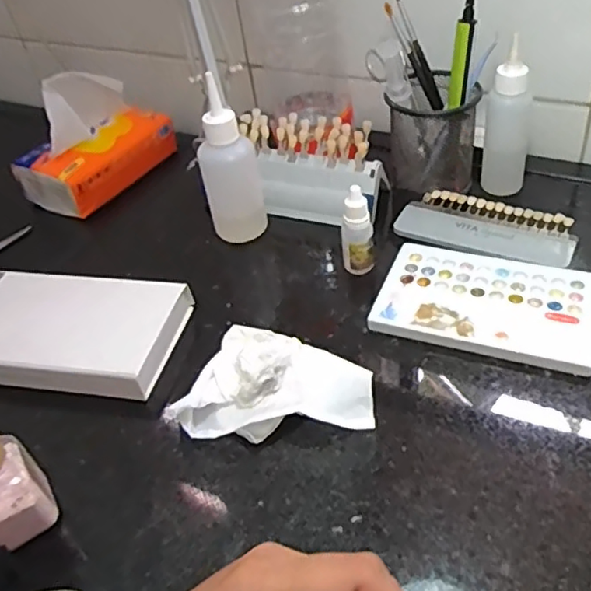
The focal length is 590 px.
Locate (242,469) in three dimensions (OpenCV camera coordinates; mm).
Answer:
(-32, 105, 369)

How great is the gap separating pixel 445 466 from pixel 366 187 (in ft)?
0.837

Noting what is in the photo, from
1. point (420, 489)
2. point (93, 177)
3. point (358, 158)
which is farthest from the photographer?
point (93, 177)

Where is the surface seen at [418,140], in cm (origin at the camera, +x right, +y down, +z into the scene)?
(12.1, -15.2, 56.4)

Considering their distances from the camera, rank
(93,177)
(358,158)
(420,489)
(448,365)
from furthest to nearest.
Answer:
(93,177), (358,158), (448,365), (420,489)

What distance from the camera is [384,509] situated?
337 mm

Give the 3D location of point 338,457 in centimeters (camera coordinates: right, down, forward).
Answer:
(2.7, 9.9, 36.5)

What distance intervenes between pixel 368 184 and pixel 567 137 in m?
0.233

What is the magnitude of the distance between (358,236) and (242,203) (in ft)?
0.383

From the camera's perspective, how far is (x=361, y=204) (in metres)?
0.442

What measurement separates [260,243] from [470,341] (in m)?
0.219

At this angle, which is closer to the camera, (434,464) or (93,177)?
(434,464)

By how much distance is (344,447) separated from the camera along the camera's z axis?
0.369 metres

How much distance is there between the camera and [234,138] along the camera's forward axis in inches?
18.75

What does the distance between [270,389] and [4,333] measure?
208 mm

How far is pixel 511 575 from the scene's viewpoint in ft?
0.982

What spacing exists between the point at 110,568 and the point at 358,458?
0.484 feet

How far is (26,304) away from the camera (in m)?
0.473

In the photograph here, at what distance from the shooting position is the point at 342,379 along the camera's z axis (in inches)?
14.47

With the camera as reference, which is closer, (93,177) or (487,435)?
(487,435)

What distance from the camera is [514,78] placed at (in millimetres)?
491

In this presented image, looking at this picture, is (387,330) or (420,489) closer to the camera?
(420,489)

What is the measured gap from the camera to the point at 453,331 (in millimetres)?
409
